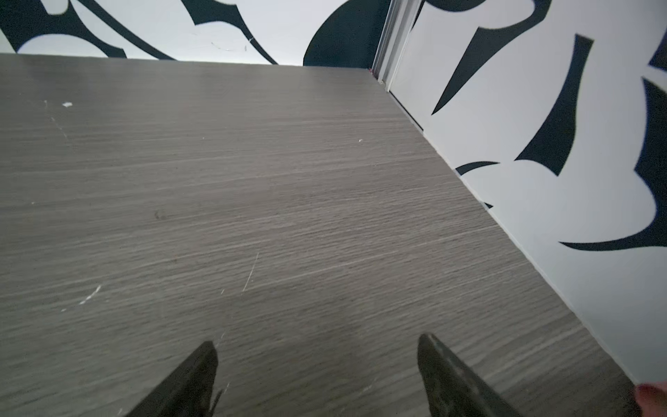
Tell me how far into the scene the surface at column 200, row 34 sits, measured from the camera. Around 0.340 m
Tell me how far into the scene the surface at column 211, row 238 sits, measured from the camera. Around 0.176 m
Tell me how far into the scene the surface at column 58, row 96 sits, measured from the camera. Around 0.253 m
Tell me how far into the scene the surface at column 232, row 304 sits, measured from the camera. Around 0.150 m
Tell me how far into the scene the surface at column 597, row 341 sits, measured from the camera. Around 0.174 m
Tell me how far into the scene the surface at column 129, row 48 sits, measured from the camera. Around 0.329 m
